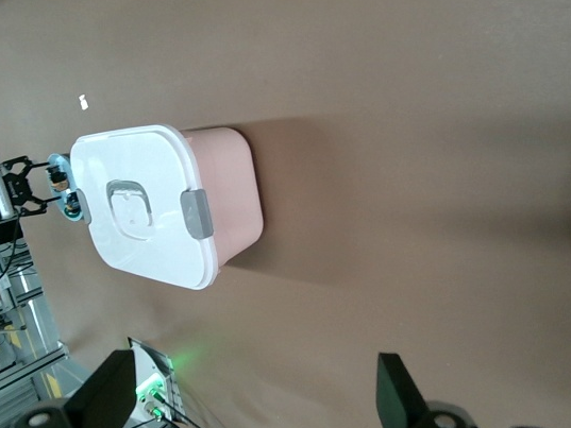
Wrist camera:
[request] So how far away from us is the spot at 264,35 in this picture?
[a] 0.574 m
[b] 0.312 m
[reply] [a]
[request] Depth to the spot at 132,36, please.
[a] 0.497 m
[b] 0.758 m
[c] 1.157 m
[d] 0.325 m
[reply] [b]
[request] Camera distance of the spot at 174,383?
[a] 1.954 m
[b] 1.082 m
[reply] [b]
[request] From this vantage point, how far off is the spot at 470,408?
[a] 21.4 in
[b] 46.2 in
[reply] [a]
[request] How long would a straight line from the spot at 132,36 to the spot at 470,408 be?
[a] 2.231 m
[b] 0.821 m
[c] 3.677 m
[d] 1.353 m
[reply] [b]
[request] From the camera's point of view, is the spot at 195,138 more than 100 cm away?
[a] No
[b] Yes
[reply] [a]
